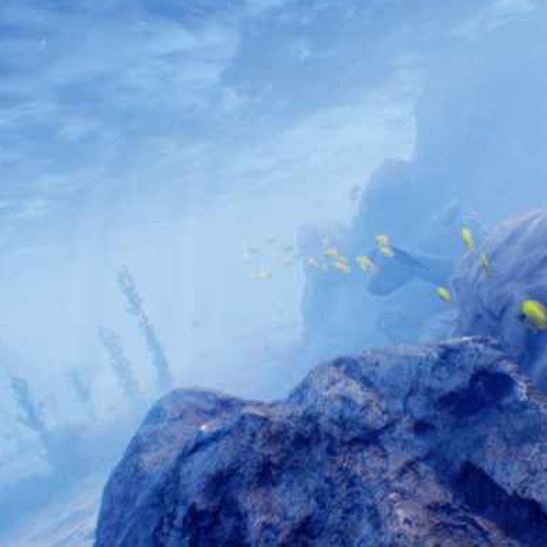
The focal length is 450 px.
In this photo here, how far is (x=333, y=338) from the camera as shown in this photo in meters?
23.3

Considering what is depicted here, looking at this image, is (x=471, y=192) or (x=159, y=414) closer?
(x=159, y=414)

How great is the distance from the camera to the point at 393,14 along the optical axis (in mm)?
17759

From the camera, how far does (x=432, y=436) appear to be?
416 centimetres

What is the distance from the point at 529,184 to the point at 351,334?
41.6 feet

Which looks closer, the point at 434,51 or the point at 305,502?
the point at 305,502

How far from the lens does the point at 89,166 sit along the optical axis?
79.7 feet

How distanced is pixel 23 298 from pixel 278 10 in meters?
66.2

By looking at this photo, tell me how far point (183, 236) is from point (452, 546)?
60012 millimetres

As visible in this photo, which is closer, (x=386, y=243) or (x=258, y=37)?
(x=386, y=243)

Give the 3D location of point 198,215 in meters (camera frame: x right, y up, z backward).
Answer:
(-7.41, 5.89, -49.15)

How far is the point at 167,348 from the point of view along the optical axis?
57.0m

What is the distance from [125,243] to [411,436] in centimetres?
5059

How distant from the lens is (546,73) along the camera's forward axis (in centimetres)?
2241

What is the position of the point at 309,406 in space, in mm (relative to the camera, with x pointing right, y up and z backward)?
(379, -1339, -4420)

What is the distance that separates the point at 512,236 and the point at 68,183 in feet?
78.9

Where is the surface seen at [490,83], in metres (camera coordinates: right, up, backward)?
(11.24, 9.75, -22.34)

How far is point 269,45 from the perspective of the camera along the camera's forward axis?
1738 centimetres

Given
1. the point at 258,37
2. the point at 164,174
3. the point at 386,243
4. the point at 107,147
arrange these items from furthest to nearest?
the point at 164,174 > the point at 107,147 > the point at 258,37 > the point at 386,243

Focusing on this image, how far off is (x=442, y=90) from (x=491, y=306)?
2026 cm

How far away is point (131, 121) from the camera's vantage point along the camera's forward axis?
20419 mm

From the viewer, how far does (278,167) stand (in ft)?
127

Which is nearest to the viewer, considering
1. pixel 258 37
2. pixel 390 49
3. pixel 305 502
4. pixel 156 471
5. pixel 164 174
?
pixel 305 502
